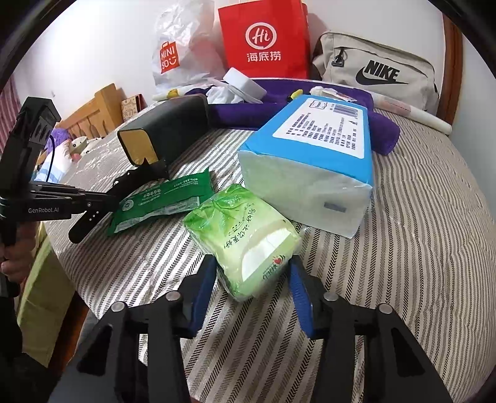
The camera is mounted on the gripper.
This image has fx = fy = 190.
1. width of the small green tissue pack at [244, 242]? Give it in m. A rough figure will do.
0.05 meters.
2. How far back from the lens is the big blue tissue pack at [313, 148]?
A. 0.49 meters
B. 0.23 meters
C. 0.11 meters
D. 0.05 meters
C
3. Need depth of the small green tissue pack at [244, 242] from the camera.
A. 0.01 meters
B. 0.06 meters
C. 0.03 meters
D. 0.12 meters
D
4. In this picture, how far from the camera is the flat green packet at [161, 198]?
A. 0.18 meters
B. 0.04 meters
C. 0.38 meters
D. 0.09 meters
A
